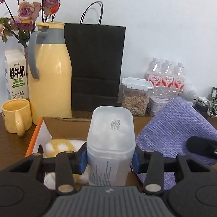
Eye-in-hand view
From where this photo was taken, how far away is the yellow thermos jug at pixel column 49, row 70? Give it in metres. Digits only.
0.37

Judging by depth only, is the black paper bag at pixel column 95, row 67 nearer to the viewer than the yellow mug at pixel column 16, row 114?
nope

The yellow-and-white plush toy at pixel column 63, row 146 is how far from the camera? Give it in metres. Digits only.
0.27

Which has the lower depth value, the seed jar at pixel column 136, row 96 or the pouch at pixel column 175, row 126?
pouch

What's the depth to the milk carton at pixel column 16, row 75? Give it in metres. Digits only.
0.44

